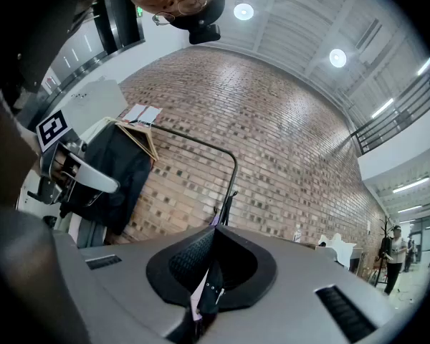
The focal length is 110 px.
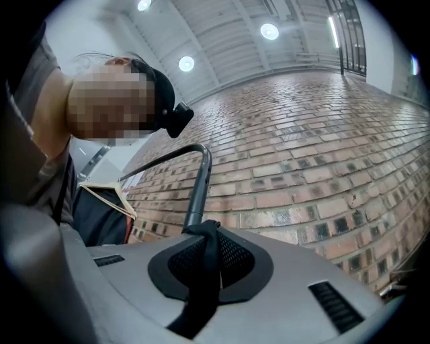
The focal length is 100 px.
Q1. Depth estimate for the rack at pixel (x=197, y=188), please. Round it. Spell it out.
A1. seventeen centimetres

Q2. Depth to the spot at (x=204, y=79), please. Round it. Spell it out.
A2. three hundred twenty centimetres

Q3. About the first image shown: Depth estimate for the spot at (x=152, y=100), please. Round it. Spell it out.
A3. one hundred seventeen centimetres

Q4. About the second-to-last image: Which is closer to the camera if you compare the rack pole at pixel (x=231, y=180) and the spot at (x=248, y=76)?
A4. the rack pole at pixel (x=231, y=180)

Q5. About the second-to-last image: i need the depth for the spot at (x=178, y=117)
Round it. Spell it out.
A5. one hundred twelve centimetres

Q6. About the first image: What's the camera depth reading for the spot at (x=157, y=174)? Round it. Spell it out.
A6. eighty-nine centimetres

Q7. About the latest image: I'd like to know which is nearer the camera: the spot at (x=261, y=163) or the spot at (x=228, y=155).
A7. the spot at (x=261, y=163)

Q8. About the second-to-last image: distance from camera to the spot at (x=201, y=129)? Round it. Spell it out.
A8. one hundred ten centimetres

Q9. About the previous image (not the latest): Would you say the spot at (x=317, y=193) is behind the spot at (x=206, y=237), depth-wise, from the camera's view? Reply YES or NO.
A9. YES

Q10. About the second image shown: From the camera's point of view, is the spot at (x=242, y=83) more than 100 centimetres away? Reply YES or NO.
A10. YES

